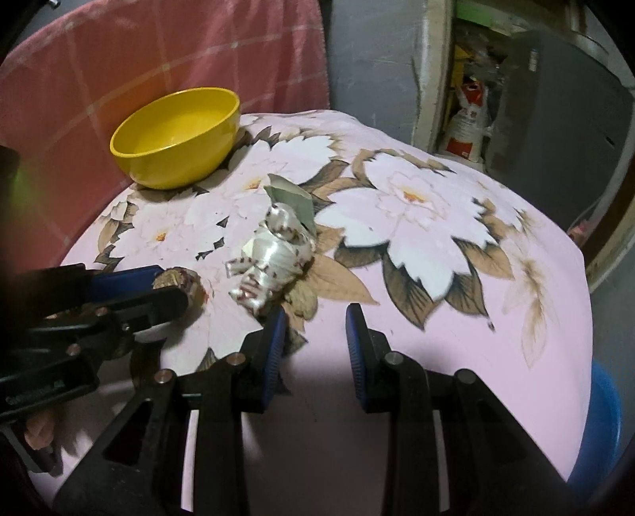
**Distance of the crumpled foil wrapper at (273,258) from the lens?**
About 118 mm from the camera.

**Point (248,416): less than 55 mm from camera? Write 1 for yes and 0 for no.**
0

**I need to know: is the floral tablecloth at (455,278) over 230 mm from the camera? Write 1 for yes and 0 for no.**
0

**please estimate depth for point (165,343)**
Its depth is about 111 mm.

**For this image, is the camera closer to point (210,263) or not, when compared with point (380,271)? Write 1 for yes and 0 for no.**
0

